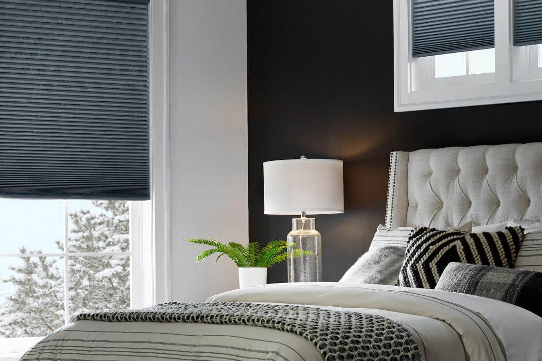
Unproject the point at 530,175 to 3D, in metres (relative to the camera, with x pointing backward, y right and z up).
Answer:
(-4.86, 1.14, 0.02)

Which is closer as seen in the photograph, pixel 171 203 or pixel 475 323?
pixel 475 323

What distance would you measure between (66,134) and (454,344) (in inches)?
118

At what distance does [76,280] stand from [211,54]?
5.02 feet

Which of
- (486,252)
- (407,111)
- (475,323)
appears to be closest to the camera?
(475,323)

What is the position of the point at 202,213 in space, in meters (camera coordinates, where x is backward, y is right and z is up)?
(-6.28, -0.39, -0.19)

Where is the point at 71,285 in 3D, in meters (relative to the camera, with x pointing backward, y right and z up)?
(-5.87, -1.08, -0.57)

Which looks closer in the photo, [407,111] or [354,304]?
[354,304]

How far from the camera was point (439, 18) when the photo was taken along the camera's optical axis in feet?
18.2

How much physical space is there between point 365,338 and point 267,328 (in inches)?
12.1

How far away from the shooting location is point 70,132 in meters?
5.87

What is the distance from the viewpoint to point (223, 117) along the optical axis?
640 cm

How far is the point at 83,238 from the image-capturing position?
19.5 ft

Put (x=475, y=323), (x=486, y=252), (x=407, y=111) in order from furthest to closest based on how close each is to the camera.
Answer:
1. (x=407, y=111)
2. (x=486, y=252)
3. (x=475, y=323)

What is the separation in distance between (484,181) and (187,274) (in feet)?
6.35

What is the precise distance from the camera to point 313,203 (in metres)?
5.69

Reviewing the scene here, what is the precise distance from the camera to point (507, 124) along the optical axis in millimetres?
5219

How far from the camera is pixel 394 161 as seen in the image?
18.0 feet

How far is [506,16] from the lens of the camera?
5249 mm

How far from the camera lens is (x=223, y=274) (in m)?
6.36

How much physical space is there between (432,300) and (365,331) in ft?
1.46

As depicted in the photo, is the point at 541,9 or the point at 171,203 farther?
the point at 171,203

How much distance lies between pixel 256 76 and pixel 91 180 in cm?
122
